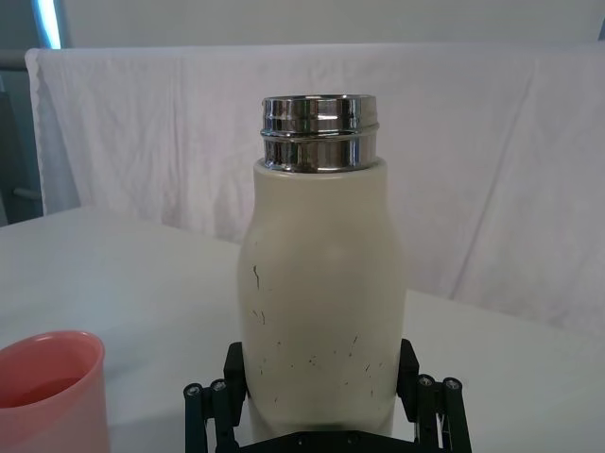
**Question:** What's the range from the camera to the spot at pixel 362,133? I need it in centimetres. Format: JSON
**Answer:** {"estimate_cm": 11.6}

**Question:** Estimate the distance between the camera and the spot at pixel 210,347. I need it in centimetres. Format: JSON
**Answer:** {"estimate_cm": 36.6}

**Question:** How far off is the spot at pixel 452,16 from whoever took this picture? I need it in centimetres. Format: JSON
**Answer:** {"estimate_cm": 64.0}

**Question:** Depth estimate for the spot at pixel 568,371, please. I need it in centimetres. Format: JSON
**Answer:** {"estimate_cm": 35.3}

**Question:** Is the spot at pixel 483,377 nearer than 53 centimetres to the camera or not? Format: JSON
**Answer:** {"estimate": true}

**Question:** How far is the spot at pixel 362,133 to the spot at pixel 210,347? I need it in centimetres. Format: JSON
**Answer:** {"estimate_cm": 31.0}

